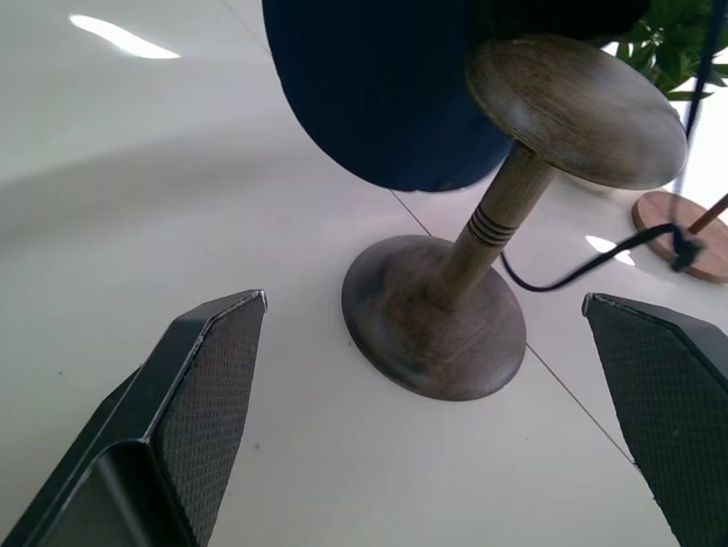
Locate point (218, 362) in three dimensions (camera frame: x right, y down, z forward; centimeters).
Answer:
(-2.4, 1.4, 7.4)

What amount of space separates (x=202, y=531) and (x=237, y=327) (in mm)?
33

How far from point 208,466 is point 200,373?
0.015m

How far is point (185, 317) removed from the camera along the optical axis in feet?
0.257

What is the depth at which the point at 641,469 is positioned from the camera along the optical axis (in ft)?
0.266

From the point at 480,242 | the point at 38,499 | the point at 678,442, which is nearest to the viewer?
the point at 38,499

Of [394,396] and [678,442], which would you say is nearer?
[678,442]

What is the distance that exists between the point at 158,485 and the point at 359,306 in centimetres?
22.9

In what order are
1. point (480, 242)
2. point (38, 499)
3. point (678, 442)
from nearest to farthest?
1. point (38, 499)
2. point (678, 442)
3. point (480, 242)

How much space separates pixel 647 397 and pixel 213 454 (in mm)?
74

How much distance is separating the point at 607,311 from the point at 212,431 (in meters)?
0.080

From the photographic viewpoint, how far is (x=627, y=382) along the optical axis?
0.285 ft

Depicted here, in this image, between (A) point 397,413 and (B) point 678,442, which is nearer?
(B) point 678,442

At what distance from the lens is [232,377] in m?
0.081

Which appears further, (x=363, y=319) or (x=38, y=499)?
(x=363, y=319)

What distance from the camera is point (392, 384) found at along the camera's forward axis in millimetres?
264

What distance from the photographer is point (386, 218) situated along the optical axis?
0.353 m

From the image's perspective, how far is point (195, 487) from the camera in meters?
0.066

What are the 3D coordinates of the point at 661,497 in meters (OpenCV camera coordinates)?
(0.049, 0.037, 0.076)

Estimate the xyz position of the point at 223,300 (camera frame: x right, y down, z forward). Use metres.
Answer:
(-0.027, 0.005, 0.089)

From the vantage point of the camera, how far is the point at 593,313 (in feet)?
0.332

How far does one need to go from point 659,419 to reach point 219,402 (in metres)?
0.074

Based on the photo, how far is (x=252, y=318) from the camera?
0.305 ft
